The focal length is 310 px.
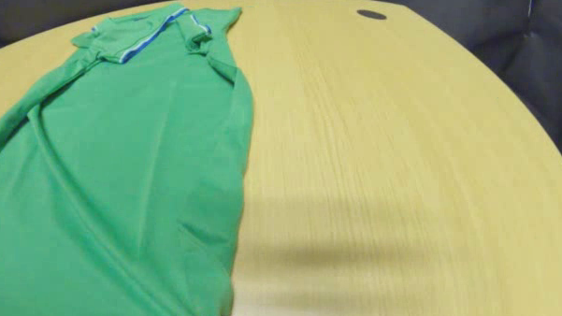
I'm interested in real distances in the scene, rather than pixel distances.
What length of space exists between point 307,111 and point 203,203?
0.129m

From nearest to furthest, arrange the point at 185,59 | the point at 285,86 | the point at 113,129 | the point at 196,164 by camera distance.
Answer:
1. the point at 196,164
2. the point at 113,129
3. the point at 285,86
4. the point at 185,59

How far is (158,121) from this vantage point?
0.240 metres

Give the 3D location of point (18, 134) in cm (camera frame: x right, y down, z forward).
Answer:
(-27.1, -4.3, 22.7)

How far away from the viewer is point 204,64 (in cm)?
30.7

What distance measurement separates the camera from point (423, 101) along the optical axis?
0.940ft

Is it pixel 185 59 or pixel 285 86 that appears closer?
pixel 285 86

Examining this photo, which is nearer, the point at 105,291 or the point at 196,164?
the point at 105,291

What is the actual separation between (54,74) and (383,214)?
0.380 meters

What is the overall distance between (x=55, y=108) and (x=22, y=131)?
4.6 centimetres

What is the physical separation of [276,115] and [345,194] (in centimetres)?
9.9

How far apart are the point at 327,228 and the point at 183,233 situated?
3.51 inches

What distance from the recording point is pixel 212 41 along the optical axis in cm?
34.0

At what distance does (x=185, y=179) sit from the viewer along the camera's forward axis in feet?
0.651

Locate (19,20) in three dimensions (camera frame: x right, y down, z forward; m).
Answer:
(-0.591, -0.437, 0.446)

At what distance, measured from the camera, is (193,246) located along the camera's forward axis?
0.163 metres

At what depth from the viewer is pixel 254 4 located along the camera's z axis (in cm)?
51.0

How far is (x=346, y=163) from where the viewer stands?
0.218 metres

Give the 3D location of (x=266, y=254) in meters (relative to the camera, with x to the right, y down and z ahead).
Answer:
(-0.007, 0.063, 0.164)

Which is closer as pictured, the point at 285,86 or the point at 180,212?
the point at 180,212

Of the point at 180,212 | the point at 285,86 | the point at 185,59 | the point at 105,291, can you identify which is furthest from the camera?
the point at 185,59

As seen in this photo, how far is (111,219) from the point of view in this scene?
17.0 centimetres

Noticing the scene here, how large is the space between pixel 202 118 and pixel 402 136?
171 millimetres
